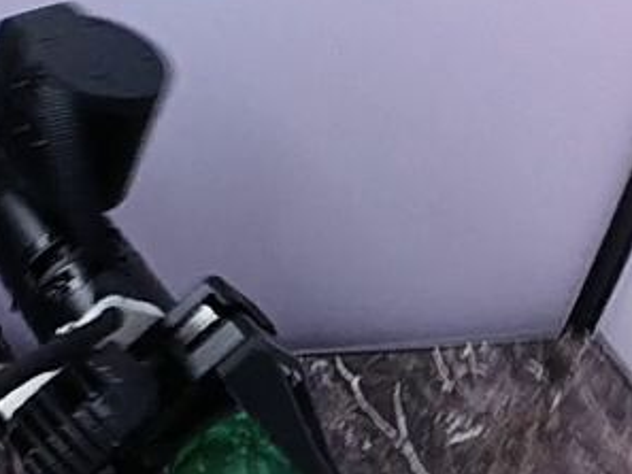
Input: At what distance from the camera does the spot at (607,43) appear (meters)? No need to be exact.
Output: About 0.71m.
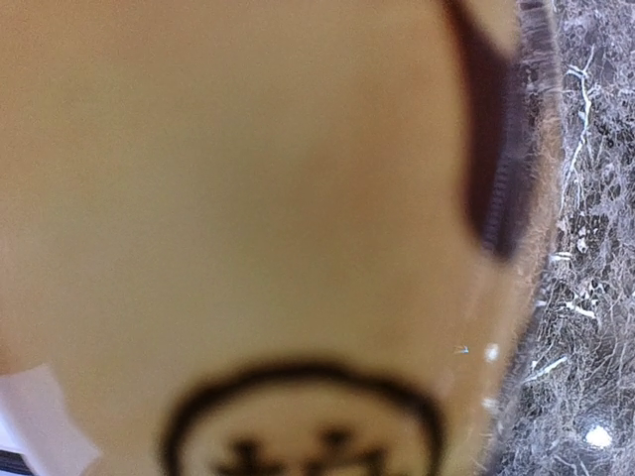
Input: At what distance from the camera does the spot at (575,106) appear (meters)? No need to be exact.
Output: About 0.30m.
